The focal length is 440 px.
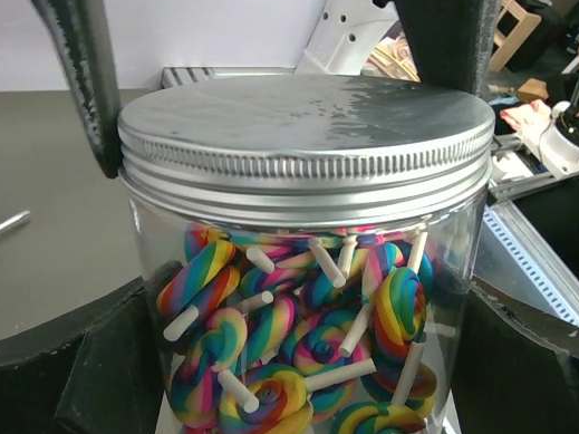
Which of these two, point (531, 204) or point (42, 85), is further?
point (531, 204)

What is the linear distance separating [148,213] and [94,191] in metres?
0.525

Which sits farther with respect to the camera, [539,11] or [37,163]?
[539,11]

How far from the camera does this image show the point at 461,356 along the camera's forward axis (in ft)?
0.375

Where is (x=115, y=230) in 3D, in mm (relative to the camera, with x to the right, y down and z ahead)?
(-212, 16, 537)

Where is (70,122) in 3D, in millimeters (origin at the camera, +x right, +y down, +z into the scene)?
(-304, -132, 612)

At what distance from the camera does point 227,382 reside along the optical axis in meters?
0.088

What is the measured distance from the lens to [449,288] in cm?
9.2

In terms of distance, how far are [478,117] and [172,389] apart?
0.089 metres

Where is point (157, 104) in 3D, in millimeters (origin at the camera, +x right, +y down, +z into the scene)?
(-30, -25, 99)

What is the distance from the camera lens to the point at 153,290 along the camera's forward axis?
9.8 centimetres

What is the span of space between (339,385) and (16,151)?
1.957 ft

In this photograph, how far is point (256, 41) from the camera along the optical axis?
791 millimetres

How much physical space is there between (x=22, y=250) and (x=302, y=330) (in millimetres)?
495

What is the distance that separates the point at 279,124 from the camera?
80 mm

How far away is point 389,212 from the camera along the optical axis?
0.233ft

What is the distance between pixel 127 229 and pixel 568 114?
3.260 feet

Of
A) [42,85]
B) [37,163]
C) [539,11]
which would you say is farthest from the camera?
[539,11]

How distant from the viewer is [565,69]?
3602mm

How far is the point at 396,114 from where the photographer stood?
3.43 inches

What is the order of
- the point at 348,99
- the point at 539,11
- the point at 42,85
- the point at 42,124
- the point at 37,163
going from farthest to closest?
the point at 539,11
the point at 42,85
the point at 42,124
the point at 37,163
the point at 348,99

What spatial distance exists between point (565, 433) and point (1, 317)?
49.5cm

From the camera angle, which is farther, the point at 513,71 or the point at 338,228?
the point at 513,71
